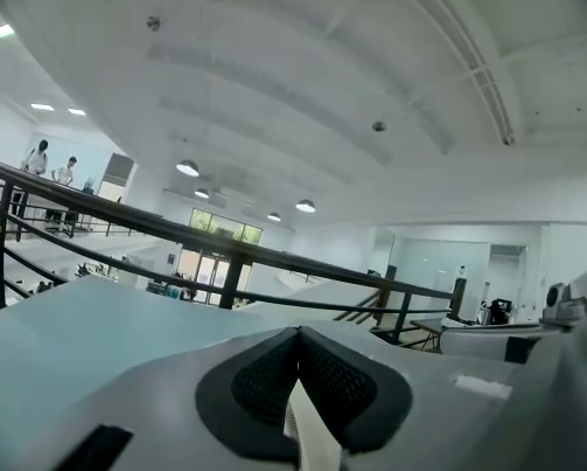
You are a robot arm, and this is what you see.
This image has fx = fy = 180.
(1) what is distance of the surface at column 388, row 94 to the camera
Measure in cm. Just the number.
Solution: 209
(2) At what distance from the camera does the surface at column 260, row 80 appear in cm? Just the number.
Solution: 254
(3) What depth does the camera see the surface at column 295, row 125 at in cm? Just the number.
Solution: 350
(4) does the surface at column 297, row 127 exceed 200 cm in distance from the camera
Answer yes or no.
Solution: Yes
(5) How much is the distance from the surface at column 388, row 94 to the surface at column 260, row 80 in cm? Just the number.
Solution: 218
